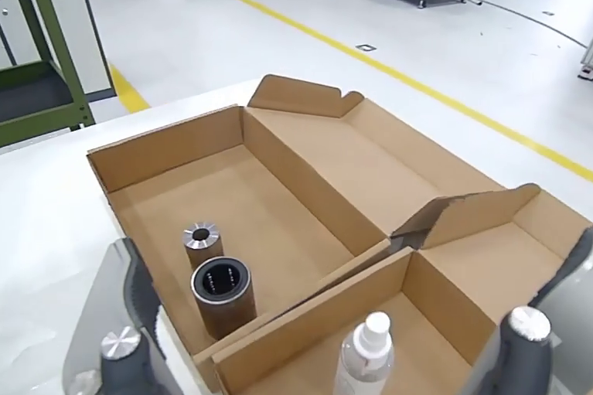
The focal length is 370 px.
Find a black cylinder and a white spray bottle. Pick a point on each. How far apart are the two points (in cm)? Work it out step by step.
Black cylinder: at (222, 297), depth: about 31.1 cm
White spray bottle: at (362, 366), depth: about 24.9 cm
Difference in the image plane: about 11.8 cm
Depth difference = 31.1 - 24.9 = 6.2 cm
Straight-line distance = sqrt(difference in the image plane^2 + depth difference^2) = sqrt(11.8^2 + 6.2^2) = 13.3 cm
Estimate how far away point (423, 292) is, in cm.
37.7
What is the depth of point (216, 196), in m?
0.49
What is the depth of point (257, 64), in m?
2.13
